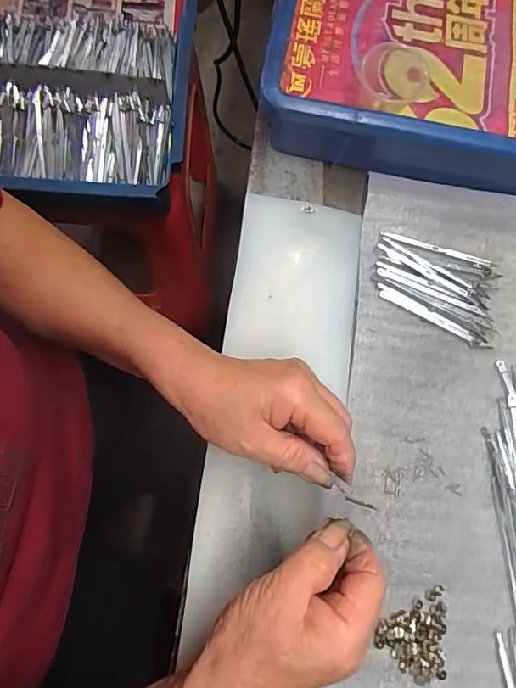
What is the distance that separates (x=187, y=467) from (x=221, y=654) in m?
0.268

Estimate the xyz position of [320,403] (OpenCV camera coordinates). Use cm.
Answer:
(3.4, 3.3, 27.1)

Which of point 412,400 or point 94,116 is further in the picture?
point 94,116

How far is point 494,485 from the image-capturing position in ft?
1.172

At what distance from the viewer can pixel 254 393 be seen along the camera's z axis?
0.271 meters

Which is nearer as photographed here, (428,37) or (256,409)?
(256,409)

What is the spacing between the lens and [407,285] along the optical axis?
380 millimetres

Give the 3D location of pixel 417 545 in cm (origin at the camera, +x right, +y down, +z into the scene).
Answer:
(11.0, 13.9, 34.2)

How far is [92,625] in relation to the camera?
1.604ft

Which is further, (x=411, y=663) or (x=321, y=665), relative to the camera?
(x=411, y=663)

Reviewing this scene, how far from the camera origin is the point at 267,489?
0.335 meters

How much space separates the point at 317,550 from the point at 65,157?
0.432 metres

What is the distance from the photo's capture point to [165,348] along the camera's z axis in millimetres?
292

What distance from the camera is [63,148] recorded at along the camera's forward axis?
480 mm

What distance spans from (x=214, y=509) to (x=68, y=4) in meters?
0.609

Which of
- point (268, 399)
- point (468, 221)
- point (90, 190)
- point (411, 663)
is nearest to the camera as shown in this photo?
point (268, 399)

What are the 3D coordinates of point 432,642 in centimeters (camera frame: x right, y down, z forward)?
(11.4, 19.6, 32.6)

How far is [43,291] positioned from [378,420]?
244 millimetres

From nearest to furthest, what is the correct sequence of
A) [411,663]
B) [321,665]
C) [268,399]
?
[321,665], [268,399], [411,663]

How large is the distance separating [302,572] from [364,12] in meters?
0.449

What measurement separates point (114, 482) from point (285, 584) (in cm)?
31.3

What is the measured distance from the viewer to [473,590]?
340 millimetres

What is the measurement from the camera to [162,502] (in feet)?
1.657
